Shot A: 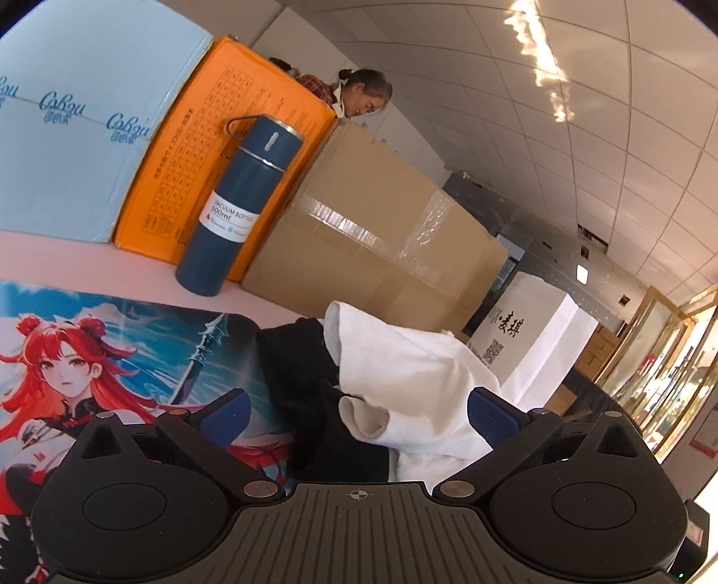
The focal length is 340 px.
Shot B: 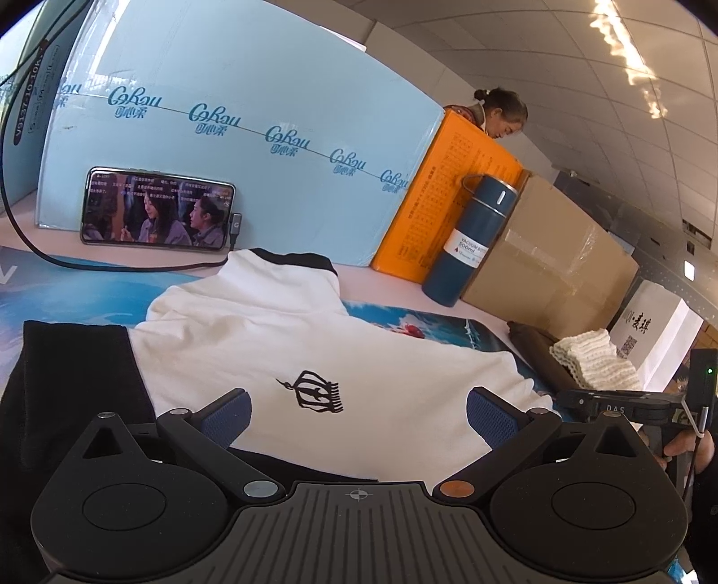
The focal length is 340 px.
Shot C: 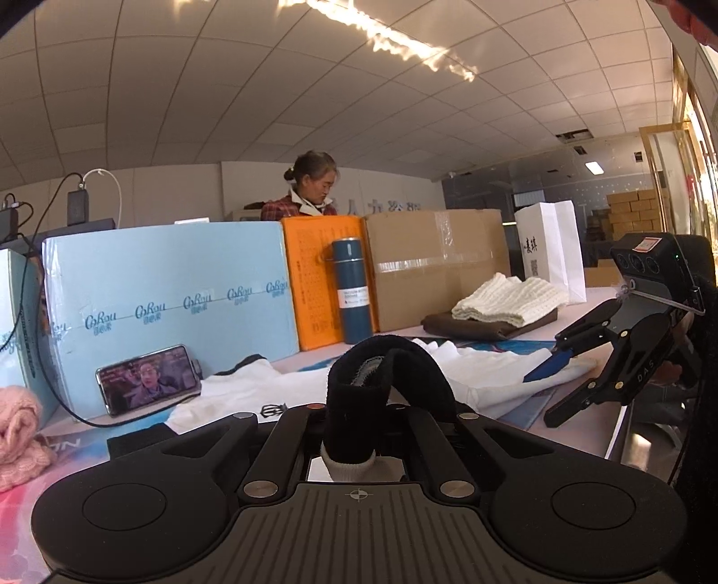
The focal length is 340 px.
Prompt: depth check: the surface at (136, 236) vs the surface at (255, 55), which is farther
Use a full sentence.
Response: Out of the surface at (136, 236) and the surface at (255, 55), the one further from the camera is the surface at (255, 55).

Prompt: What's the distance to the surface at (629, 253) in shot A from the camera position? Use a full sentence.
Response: The surface at (629, 253) in shot A sits 329.5 cm from the camera.

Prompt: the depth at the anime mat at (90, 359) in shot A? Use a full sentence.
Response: Measured from the camera, the anime mat at (90, 359) in shot A is 18.1 cm away.

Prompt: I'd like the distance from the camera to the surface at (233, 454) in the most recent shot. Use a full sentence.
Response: The surface at (233, 454) in the most recent shot sits 7.2 cm from the camera.

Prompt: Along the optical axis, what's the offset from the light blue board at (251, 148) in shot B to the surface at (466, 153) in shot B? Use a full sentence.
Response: The depth gap between the light blue board at (251, 148) in shot B and the farther surface at (466, 153) in shot B is 16.4 cm.

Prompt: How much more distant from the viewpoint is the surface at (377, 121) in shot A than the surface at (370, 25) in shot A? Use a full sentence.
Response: Subtracting the depth of the surface at (370, 25) in shot A from that of the surface at (377, 121) in shot A gives 194.0 cm.

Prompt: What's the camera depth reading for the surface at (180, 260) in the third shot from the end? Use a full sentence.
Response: The surface at (180, 260) in the third shot from the end appears at a camera distance of 39.1 cm.

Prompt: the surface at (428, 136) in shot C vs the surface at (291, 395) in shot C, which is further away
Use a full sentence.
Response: Of the surface at (428, 136) in shot C and the surface at (291, 395) in shot C, the one farther from the camera is the surface at (428, 136) in shot C.

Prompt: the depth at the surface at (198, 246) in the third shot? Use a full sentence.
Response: From where the picture was taken, the surface at (198, 246) in the third shot is about 51.8 cm away.

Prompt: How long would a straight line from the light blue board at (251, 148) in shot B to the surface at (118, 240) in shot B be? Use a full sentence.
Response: The light blue board at (251, 148) in shot B and the surface at (118, 240) in shot B are 16.5 cm apart.

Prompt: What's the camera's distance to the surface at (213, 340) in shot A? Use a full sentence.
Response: The estimated depth of the surface at (213, 340) in shot A from the camera is 30.7 cm.

